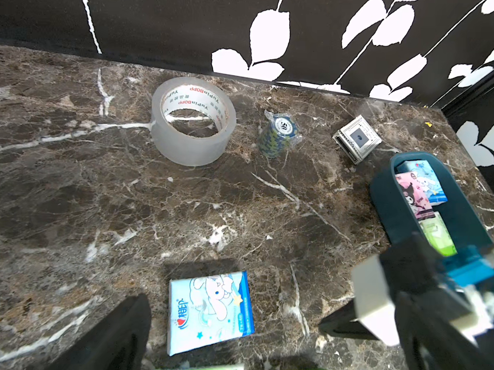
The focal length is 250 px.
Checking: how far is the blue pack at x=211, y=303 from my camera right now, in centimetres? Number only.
22.4
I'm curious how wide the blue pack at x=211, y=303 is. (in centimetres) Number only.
7.2
